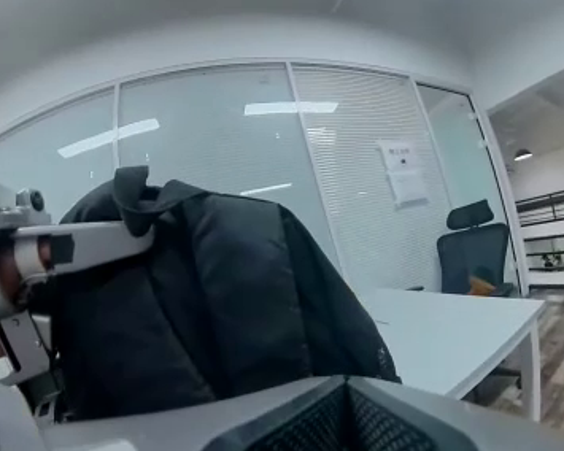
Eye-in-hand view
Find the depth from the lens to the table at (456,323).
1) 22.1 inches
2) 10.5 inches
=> 1
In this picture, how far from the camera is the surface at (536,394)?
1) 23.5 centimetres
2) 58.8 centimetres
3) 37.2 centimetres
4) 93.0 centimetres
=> 3
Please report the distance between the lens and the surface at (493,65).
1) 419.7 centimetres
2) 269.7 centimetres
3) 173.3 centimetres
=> 3
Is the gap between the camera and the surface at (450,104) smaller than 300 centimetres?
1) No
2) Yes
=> 2
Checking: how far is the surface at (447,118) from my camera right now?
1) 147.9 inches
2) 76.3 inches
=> 2
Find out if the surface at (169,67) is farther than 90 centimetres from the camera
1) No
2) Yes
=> 2
